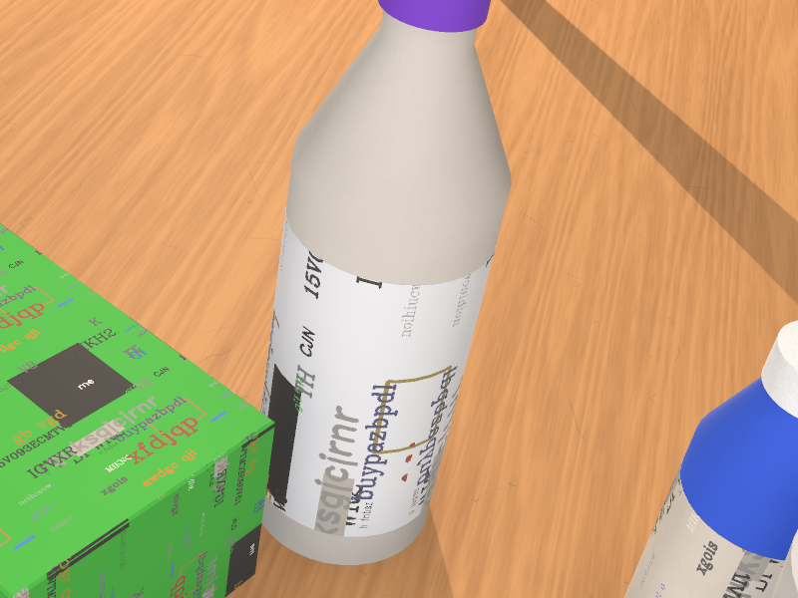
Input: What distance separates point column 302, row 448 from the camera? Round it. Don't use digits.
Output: Forty centimetres.
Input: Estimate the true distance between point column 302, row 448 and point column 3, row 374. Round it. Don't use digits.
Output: Ten centimetres.
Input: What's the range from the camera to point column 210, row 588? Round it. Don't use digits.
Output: Thirty-nine centimetres.
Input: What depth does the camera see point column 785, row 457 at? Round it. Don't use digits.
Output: Thirty-three centimetres.
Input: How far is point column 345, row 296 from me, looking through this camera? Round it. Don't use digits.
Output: Thirty-five centimetres.
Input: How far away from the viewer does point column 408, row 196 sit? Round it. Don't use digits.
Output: Thirty-three centimetres.
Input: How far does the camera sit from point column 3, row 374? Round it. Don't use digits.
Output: Thirty-seven centimetres.
